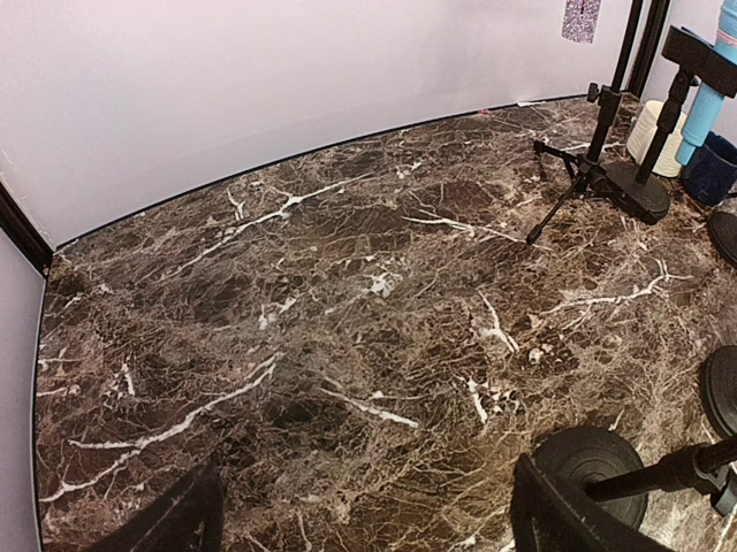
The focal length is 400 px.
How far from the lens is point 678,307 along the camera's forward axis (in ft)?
1.098

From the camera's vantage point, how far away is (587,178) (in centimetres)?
39.7

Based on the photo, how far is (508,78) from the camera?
57.2 cm

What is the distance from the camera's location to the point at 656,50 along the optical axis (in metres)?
0.589

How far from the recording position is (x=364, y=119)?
546 millimetres

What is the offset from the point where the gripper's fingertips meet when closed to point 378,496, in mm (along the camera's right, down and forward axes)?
(12, 108, 170)

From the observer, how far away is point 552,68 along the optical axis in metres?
0.581

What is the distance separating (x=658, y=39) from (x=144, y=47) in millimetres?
948

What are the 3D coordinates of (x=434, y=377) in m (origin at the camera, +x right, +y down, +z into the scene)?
(0.063, 0.084, 0.319)

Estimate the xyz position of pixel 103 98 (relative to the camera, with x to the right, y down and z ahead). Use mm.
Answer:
(-309, -217, 375)

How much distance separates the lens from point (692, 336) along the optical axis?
31.2 cm

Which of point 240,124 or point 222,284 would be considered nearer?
point 222,284

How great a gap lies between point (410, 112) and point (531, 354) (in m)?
0.406

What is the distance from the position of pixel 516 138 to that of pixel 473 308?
1.034 feet

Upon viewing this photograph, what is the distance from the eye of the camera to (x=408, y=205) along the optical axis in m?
0.447

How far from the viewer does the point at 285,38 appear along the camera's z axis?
417 millimetres

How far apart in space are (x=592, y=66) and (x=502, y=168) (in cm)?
39.9

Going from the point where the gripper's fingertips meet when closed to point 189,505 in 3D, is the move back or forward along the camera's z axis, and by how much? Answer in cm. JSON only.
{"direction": "back", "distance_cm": 2.0}

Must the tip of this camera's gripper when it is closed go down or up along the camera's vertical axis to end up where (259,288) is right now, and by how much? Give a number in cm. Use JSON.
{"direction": "up", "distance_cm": 4.3}

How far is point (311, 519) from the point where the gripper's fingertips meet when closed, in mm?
208

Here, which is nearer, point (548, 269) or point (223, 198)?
point (548, 269)

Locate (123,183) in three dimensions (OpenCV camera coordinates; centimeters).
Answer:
(-32.3, -12.9, 46.8)

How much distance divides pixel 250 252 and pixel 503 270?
10.54 inches

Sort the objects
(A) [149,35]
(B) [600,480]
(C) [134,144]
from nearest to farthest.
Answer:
(B) [600,480], (A) [149,35], (C) [134,144]

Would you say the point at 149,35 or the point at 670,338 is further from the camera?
the point at 149,35

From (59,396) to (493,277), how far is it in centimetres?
46.8

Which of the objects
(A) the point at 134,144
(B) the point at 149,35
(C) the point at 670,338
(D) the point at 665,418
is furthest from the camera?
(A) the point at 134,144
